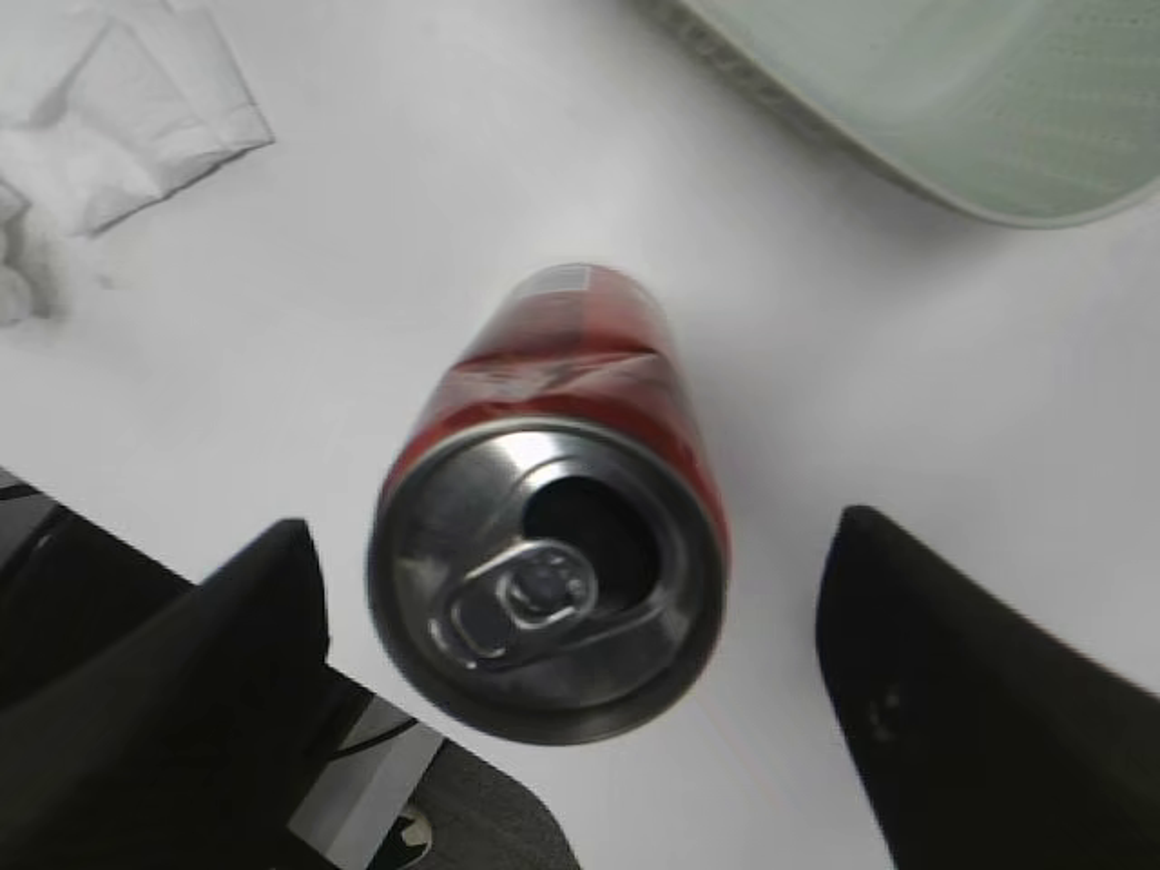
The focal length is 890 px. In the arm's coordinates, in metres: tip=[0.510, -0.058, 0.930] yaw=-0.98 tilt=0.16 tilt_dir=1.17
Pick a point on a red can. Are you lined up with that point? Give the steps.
Red can: at (550, 548)
Going straight down, the gripper lands at: (577, 575)
Error right in the image ≈ -0.004 m
Error up in the image ≈ 0.004 m
Image right, in the arm's axes = (cos(yaw), sin(yaw)) = (cos(-0.98), sin(-0.98)) = (0.557, -0.830)
Image up, in the arm's axes = (-sin(yaw), cos(yaw)) = (0.830, 0.557)
Move = error right · image right + error up · image up = -0.004 · (0.557, -0.830) + 0.004 · (0.830, 0.557) = (0.001, 0.006) m
Target = tip + move = (0.510, -0.058) + (0.001, 0.006) = (0.511, -0.052) m
Distance to move = √(0.001² + 0.006²) = 0.006 m
Lined up (within 0.02 m)? 0.006 < 0.02, so yes
